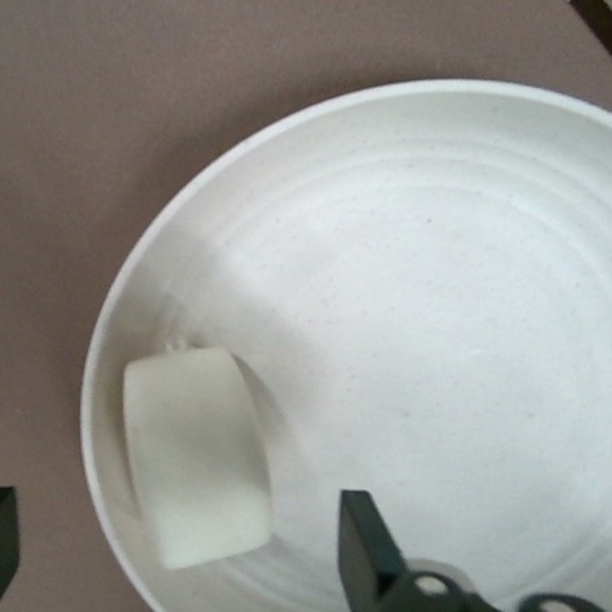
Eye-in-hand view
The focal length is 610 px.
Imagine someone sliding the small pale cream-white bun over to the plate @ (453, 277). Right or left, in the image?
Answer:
right
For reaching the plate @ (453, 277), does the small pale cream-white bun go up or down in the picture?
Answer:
up
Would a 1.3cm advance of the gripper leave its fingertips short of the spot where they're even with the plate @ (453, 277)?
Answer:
yep
